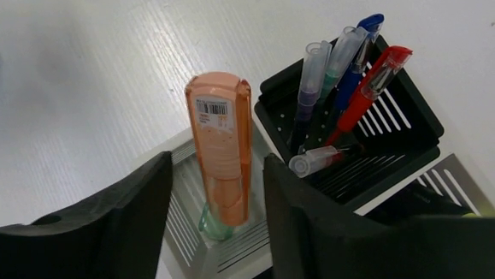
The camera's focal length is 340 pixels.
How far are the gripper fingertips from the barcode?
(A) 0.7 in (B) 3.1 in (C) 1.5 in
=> C
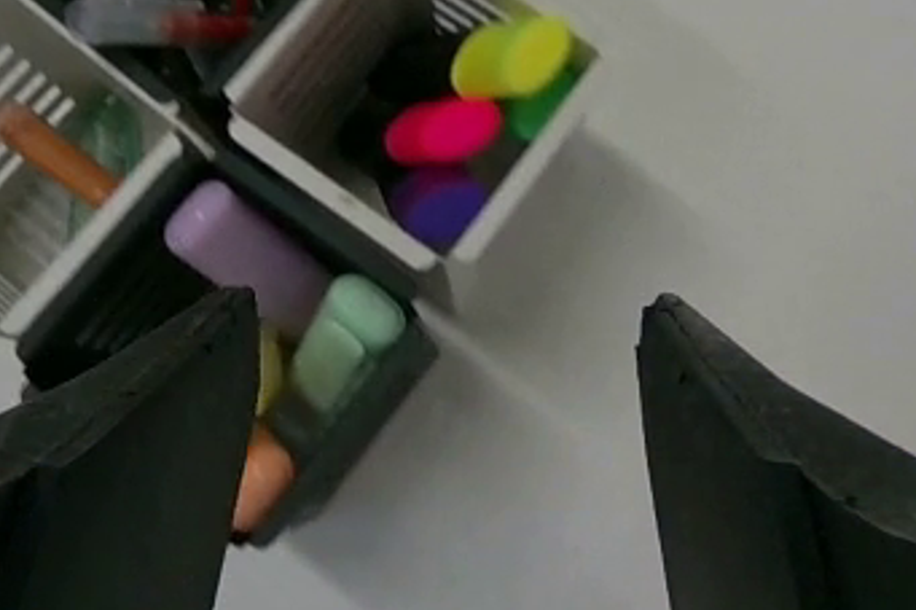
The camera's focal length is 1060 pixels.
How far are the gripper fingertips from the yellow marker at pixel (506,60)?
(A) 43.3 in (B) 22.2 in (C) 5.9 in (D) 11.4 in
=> C
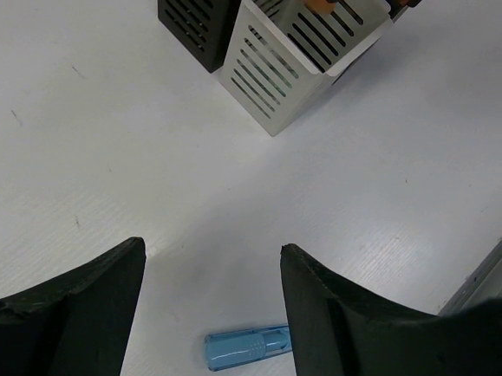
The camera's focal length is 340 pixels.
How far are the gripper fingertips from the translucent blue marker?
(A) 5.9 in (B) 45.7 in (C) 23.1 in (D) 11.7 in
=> A
